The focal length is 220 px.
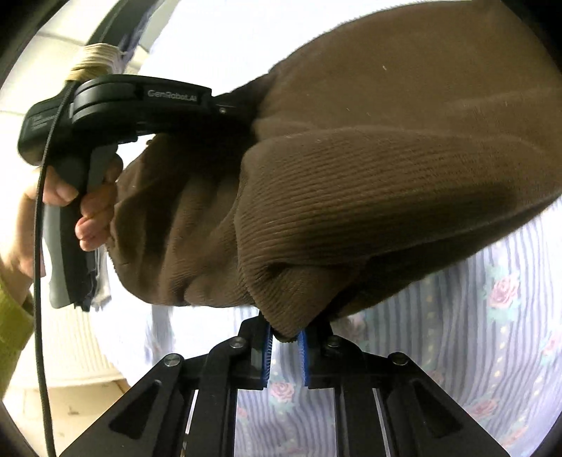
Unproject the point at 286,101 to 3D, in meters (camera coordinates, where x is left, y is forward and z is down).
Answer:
(-0.002, 0.126, -0.096)

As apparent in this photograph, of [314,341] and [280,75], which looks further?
[280,75]

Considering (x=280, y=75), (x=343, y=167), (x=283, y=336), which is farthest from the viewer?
(x=280, y=75)

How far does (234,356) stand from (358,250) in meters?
0.057

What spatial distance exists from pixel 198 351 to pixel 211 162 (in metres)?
0.168

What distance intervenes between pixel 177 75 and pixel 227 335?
1.398ft

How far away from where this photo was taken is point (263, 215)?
2.79 inches

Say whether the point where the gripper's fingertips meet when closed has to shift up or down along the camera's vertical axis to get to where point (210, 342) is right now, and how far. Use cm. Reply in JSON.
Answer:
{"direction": "down", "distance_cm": 5.1}

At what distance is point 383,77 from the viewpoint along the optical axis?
96 millimetres

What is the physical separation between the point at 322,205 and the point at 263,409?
0.168 metres

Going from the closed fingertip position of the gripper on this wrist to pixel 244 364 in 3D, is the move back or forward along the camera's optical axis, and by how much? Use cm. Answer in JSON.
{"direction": "back", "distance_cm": 6.0}

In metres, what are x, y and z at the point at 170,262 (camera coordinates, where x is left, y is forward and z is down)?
(0.083, 0.144, 0.015)

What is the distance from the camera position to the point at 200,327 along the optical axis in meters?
0.176

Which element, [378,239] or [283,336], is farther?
[283,336]

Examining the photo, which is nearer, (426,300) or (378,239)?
(378,239)

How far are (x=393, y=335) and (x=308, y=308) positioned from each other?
0.061 metres

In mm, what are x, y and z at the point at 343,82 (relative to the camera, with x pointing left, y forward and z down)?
(-39, 108, -102)

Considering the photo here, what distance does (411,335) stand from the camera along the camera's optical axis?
93 mm

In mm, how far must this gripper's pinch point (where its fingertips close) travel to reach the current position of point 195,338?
113

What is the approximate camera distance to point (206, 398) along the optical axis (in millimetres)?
49

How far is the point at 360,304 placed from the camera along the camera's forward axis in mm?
99

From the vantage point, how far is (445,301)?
0.086 meters

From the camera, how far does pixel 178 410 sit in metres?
0.046

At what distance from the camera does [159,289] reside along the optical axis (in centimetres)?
15.7

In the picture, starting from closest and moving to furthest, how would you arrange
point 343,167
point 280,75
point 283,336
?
1. point 343,167
2. point 283,336
3. point 280,75

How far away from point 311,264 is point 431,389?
0.062 metres

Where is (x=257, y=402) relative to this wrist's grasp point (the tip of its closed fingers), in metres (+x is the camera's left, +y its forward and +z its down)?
(0.022, 0.012, 0.095)
